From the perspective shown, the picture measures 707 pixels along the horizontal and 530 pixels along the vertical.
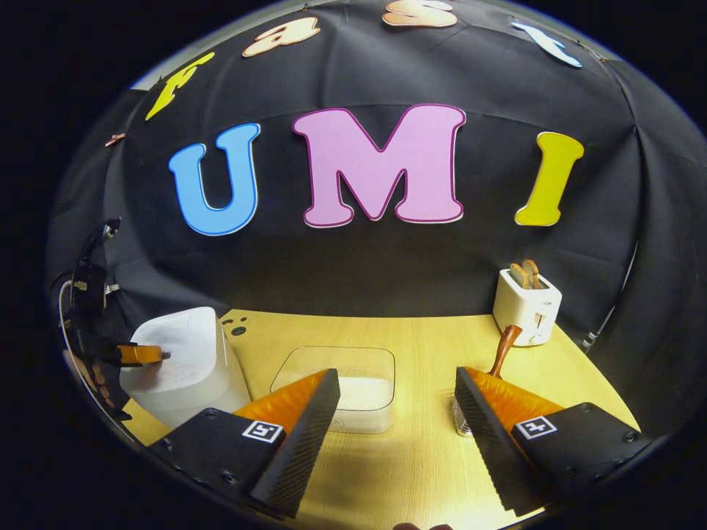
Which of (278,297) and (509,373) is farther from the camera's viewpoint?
(278,297)

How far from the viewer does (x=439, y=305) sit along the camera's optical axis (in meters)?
0.648

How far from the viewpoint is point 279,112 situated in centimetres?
39.9

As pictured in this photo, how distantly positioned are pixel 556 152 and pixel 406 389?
0.728m

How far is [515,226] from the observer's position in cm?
49.1

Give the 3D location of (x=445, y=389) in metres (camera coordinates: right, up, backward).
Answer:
(0.178, -0.290, -0.392)

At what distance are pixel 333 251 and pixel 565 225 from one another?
64.4cm

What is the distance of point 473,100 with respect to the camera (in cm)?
34.3

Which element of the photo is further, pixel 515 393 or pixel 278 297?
pixel 278 297

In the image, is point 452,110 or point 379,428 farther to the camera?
point 452,110

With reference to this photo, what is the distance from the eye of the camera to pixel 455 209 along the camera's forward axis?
0.477 metres

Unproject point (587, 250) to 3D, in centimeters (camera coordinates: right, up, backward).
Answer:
(67.0, 5.6, -43.4)

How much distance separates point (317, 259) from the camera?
0.600 m

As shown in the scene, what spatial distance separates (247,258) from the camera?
624mm

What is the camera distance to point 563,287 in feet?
1.673

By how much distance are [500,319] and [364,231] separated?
46.7 cm

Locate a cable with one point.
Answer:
(591, 340)

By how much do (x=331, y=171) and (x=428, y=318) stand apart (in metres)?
0.535
